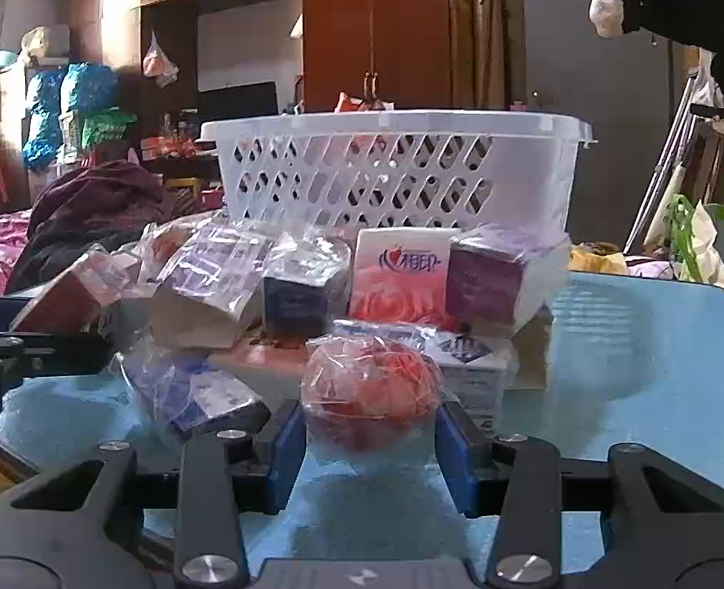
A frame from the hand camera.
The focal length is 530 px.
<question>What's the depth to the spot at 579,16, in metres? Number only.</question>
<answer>2.251</answer>
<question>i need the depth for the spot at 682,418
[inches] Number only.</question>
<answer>8.1</answer>
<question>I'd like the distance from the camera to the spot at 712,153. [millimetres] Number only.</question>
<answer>1353</answer>
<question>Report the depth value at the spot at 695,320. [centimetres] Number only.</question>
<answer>31.5</answer>
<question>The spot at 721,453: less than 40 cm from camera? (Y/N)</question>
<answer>Y</answer>
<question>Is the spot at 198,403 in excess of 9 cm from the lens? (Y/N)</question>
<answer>Y</answer>
